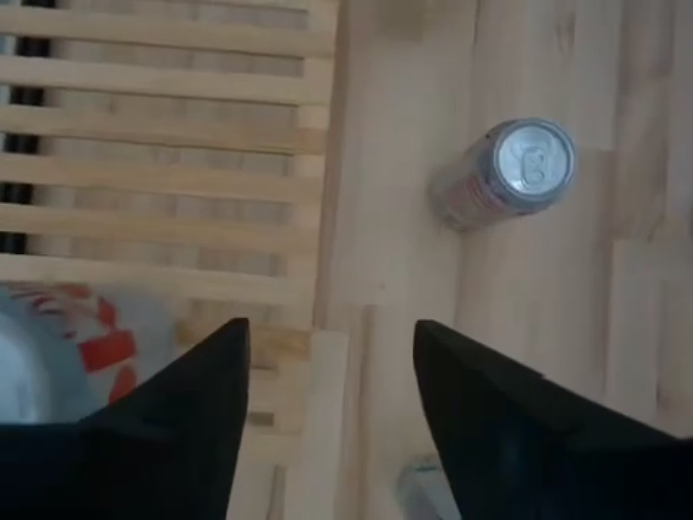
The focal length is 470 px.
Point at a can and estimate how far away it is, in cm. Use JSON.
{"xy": [507, 179], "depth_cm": 30.0}
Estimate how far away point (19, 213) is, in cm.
24.5
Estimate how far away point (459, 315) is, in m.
0.416
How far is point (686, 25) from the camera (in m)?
0.434
